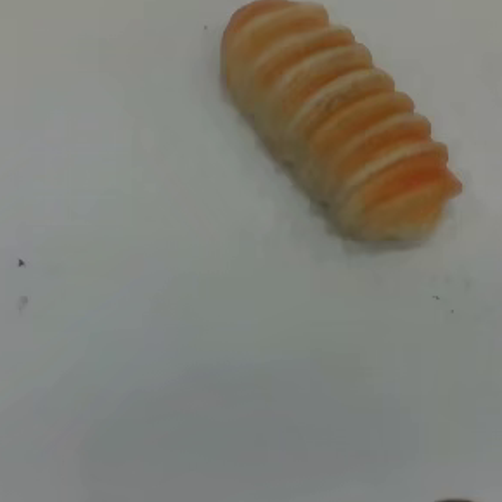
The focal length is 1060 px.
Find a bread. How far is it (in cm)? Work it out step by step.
Position in the image: (329, 115)
Endpoints: (238, 10), (432, 229)
Size in the image = sqrt((432 - 238)**2 + (229 - 10)**2) = 293 px
Actual size ~ 13.7 cm
Distance from the camera = focal length * actual size / size in the image = 1060 * 13.7 / 293 = 49.6 cm
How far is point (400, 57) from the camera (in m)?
0.548
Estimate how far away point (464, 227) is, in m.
0.497
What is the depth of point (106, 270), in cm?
48.9
